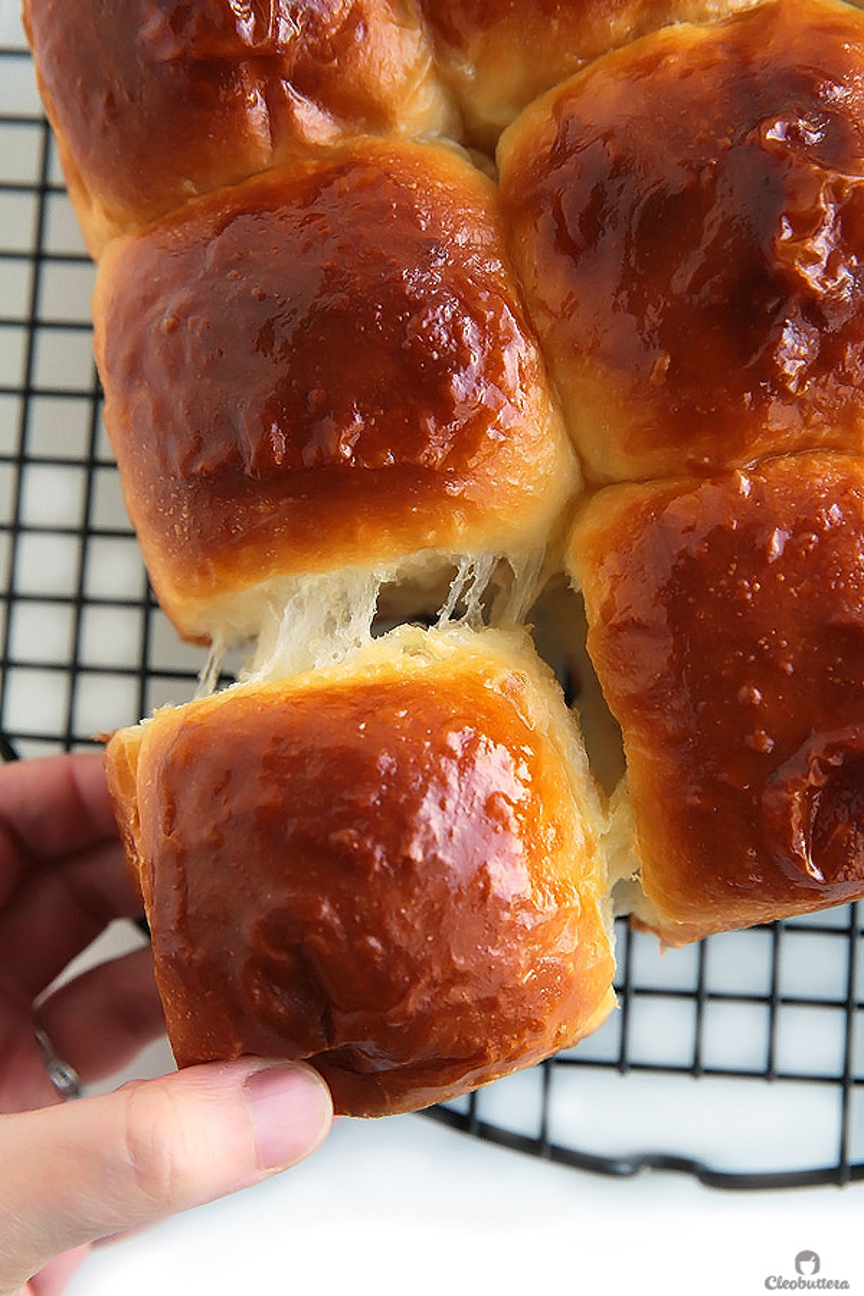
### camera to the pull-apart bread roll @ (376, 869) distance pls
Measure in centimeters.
21.7 cm

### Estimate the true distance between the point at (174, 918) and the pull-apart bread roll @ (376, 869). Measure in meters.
0.033 m

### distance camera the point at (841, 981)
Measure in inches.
12.6 in

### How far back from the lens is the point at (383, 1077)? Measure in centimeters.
23.1 cm

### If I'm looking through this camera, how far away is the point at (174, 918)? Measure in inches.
9.0 in

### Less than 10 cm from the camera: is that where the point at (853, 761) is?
no

